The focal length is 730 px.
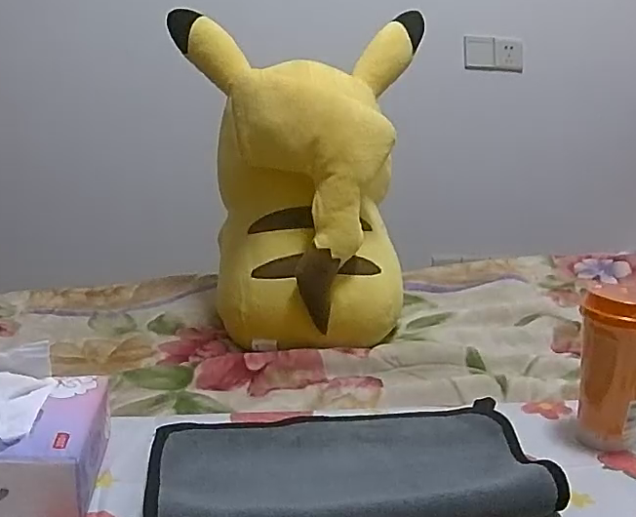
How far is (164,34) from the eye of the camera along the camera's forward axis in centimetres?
175.7

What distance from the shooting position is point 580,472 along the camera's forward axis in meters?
0.55

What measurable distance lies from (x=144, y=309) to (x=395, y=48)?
51.9cm

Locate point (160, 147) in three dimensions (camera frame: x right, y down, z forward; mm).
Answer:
(-395, -288, 1812)

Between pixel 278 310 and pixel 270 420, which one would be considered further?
pixel 278 310

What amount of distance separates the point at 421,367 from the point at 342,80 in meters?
0.37

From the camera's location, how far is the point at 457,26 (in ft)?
6.15

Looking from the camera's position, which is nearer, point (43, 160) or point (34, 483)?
point (34, 483)

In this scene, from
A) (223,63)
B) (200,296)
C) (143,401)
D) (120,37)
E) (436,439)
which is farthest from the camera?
(120,37)

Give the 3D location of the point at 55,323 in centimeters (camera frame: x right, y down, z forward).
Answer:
(-37.2, 8.6, 98.1)

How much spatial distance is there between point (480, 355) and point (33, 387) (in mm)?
534

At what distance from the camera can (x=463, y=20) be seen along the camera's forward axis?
6.140ft

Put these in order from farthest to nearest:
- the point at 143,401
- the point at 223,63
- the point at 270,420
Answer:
the point at 223,63 → the point at 143,401 → the point at 270,420

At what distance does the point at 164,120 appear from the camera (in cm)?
180.0

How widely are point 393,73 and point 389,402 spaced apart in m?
0.48

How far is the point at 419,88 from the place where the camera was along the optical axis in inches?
74.55

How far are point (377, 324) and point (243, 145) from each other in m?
0.27

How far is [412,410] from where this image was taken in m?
0.71

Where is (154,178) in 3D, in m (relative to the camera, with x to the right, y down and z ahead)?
(-0.413, -0.212, 1.826)

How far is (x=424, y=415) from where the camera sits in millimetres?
642

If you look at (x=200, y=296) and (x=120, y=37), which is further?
(x=120, y=37)

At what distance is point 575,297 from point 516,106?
37.90 inches

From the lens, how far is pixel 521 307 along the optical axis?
1050 mm
